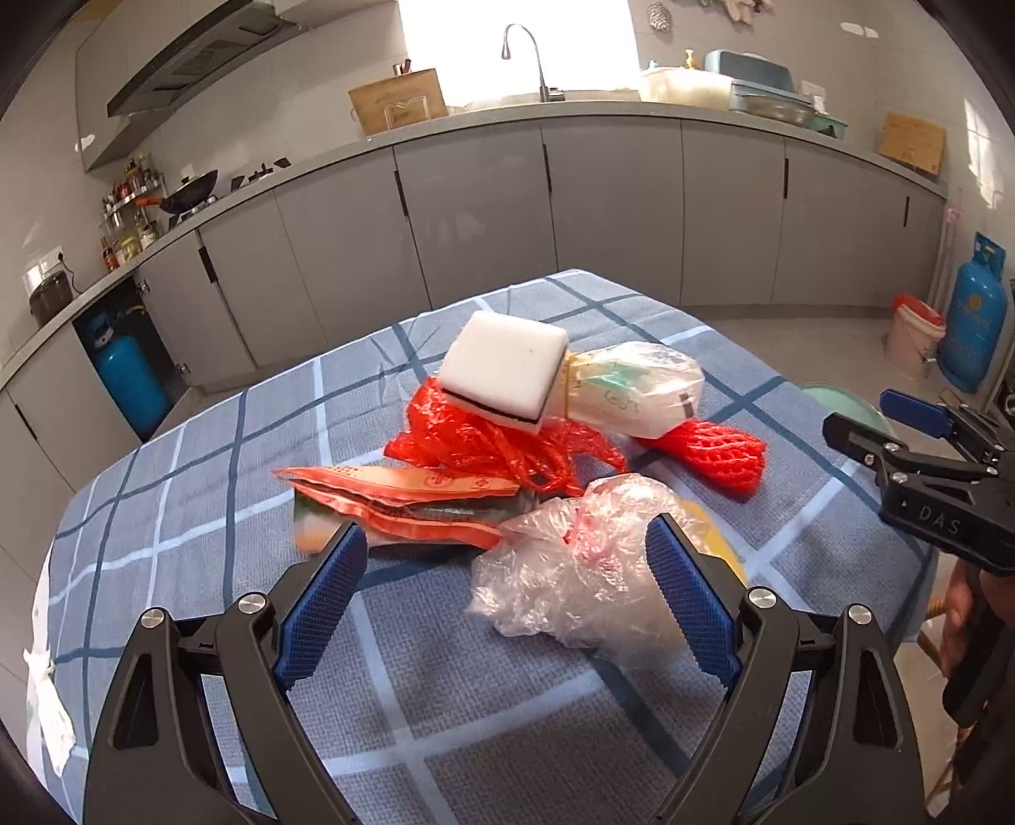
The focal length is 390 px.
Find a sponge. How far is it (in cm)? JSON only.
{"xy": [502, 365], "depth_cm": 19.9}
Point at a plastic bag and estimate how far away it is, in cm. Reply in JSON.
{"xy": [569, 574], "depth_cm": 13.2}
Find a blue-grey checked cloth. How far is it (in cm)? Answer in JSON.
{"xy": [431, 717], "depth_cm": 14.8}
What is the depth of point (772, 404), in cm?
26.8
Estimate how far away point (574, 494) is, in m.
0.195
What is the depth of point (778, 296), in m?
1.173
